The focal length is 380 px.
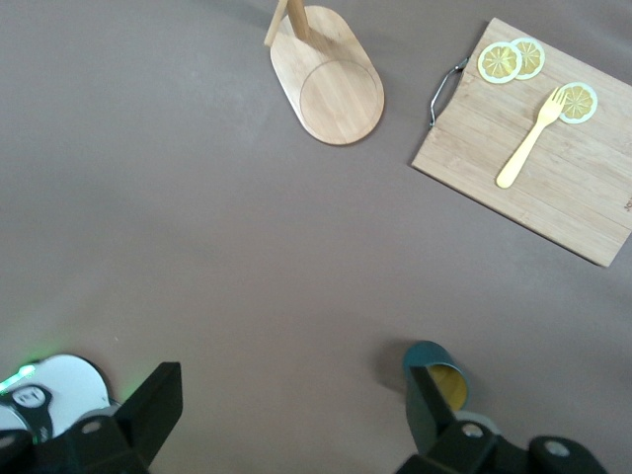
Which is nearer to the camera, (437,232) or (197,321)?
(437,232)

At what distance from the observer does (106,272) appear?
654mm

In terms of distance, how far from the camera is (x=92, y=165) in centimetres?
64.0

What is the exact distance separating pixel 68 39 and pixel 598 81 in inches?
32.39

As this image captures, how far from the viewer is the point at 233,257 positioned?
2.068 ft

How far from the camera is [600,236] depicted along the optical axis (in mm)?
561

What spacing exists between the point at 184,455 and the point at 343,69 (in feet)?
2.299

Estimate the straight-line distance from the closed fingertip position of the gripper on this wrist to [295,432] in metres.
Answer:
0.548

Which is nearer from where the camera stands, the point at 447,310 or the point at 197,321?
the point at 447,310

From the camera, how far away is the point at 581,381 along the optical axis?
0.596 meters

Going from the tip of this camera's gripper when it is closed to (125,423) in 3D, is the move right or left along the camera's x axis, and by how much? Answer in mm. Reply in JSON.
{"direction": "left", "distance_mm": 48}

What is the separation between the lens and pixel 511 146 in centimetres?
56.0

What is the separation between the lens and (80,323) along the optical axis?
666 millimetres

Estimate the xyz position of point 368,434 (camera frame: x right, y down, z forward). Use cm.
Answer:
(8.3, 32.1, 63.4)

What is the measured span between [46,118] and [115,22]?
0.197m

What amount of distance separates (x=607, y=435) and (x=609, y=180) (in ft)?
1.311

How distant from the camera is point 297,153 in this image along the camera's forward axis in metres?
0.607

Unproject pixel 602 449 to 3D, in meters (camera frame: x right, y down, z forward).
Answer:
(0.448, 0.330, 0.602)

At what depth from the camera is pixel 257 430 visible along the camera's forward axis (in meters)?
0.652

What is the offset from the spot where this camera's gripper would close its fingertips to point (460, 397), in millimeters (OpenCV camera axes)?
(210, 159, 373)

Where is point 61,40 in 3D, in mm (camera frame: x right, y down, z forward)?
(-425, -330, 626)

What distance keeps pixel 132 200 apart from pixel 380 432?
565 mm

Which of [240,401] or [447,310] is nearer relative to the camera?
[447,310]

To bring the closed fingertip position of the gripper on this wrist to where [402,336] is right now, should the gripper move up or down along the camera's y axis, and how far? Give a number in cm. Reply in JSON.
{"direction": "down", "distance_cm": 9.1}

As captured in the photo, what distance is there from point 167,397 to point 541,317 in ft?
2.005
